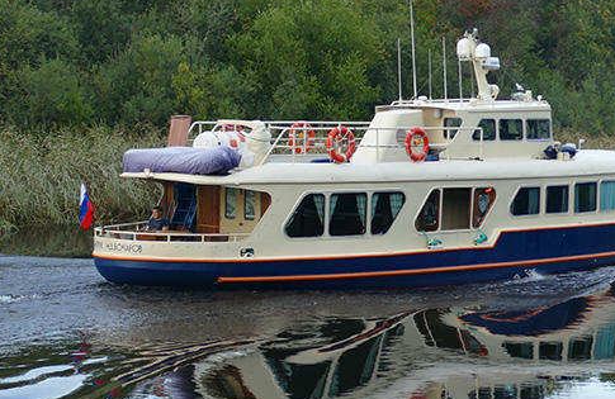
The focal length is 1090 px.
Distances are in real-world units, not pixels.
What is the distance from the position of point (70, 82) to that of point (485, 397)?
26.8 metres

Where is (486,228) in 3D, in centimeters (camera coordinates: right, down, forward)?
(310, 51, 1876)

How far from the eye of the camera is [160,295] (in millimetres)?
17577

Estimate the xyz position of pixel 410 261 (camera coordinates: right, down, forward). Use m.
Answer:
(1.73, 1.04, 18.32)

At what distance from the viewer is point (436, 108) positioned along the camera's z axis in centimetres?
1943

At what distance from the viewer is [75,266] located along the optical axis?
19629 mm

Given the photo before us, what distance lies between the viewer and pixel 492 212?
18738 millimetres

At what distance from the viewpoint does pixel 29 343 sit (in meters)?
14.6

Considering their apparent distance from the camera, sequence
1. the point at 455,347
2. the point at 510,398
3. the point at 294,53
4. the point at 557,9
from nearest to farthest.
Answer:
the point at 510,398 < the point at 455,347 < the point at 294,53 < the point at 557,9

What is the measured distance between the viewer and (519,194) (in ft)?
62.0

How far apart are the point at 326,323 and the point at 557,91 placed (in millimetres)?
31546

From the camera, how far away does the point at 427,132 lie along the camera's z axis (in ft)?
63.8

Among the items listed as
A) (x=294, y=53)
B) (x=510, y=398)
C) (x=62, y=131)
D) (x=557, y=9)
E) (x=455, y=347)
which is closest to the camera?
(x=510, y=398)

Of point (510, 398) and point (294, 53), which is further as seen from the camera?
point (294, 53)

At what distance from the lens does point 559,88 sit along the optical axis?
45.4 m

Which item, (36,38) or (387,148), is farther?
(36,38)

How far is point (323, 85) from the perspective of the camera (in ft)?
133

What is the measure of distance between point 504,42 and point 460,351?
35.8 metres

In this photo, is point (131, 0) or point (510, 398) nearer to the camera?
point (510, 398)

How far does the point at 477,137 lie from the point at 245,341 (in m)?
6.61

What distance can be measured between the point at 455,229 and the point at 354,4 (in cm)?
2626

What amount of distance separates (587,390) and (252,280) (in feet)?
22.1

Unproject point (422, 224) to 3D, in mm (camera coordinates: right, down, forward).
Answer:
(1959, 433, 18470)
